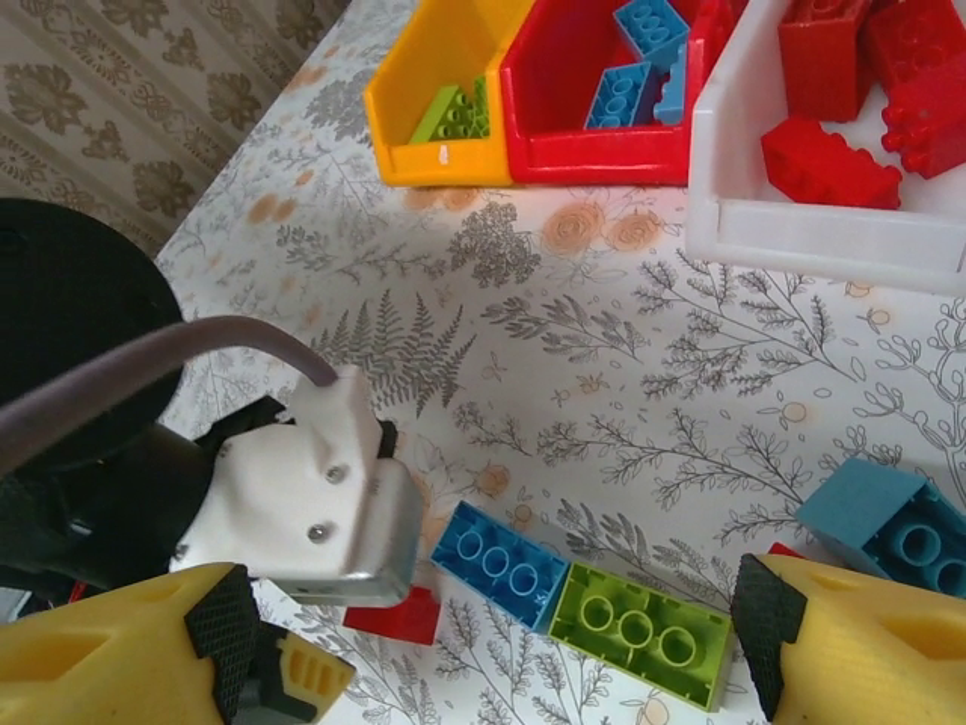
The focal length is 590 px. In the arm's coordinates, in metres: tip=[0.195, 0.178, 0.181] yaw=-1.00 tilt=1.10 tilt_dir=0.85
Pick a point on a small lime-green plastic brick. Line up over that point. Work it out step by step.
Small lime-green plastic brick: at (669, 642)
Going straight down, the gripper lands at: (701, 673)
Error right in the image ≈ -0.010 m
Error up in the image ≈ 0.011 m
Image right, in the arm's axes = (cos(yaw), sin(yaw)) = (cos(-1.00), sin(-1.00)) = (0.540, -0.841)
Image up, in the arm's axes = (-sin(yaw), cos(yaw)) = (0.841, 0.540)
Move = error right × image right + error up × image up = -0.010 × (0.540, -0.841) + 0.011 × (0.841, 0.540) = (0.004, 0.014) m
Target = tip + move = (0.195, 0.178) + (0.004, 0.014) = (0.199, 0.192) m
Distance to move = √(0.004² + 0.014²) = 0.015 m
Lined up to begin with (within 0.02 m)? 0.015 < 0.02, so yes
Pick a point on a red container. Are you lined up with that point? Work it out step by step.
Red container: at (568, 38)
Going straight down, the gripper lands at: (701, 673)
Error right in the image ≈ 0.000 m
Error up in the image ≈ 0.357 m
Image right, in the arm's axes = (cos(yaw), sin(yaw)) = (cos(-1.00), sin(-1.00)) = (0.540, -0.841)
Image up, in the arm's axes = (-sin(yaw), cos(yaw)) = (0.841, 0.540)
Move = error right × image right + error up × image up = 0.000 × (0.540, -0.841) + 0.357 × (0.841, 0.540) = (0.300, 0.193) m
Target = tip + move = (0.195, 0.178) + (0.300, 0.193) = (0.495, 0.371) m
Distance to move = √(0.300² + 0.193²) = 0.357 m
Lined up (within 0.02 m)? 0.357 ≥ 0.02, so no
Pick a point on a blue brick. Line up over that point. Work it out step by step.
Blue brick: at (501, 565)
Going straight down, the gripper lands at: (701, 673)
Error right in the image ≈ -0.077 m
Error up in the image ≈ 0.048 m
Image right, in the arm's axes = (cos(yaw), sin(yaw)) = (cos(-1.00), sin(-1.00)) = (0.540, -0.841)
Image up, in the arm's axes = (-sin(yaw), cos(yaw)) = (0.841, 0.540)
Move = error right × image right + error up × image up = -0.077 × (0.540, -0.841) + 0.048 × (0.841, 0.540) = (-0.001, 0.091) m
Target = tip + move = (0.195, 0.178) + (-0.001, 0.091) = (0.194, 0.269) m
Distance to move = √((-0.001)² + 0.091²) = 0.091 m
Lined up to begin with (within 0.02 m)? 0.091 ≥ 0.02, so no
